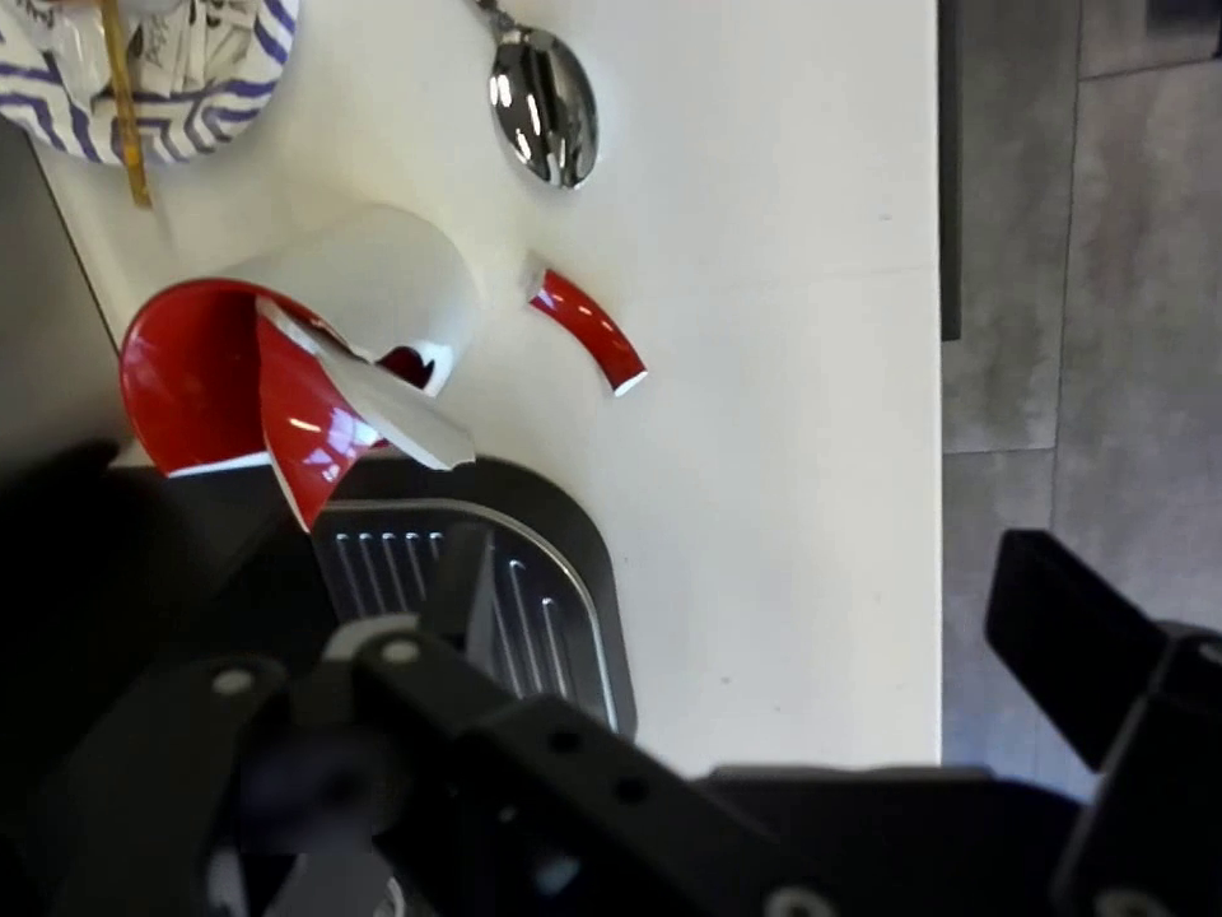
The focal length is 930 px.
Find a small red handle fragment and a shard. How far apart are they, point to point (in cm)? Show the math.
Small red handle fragment: at (589, 330), depth ≈ 35.7 cm
Shard: at (312, 426), depth ≈ 30.7 cm
Gap across the image ≈ 10.0 cm
Depth gap = 35.7 − 30.7 = 5.0 cm
Total distance = √(gap across the image² + depth gap²) = √(10.0² + 5.0²) = 11.2 cm
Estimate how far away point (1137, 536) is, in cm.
124.0
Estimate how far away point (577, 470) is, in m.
0.399
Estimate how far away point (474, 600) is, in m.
0.131
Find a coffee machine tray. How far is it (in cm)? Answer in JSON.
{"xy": [556, 613], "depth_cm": 38.6}
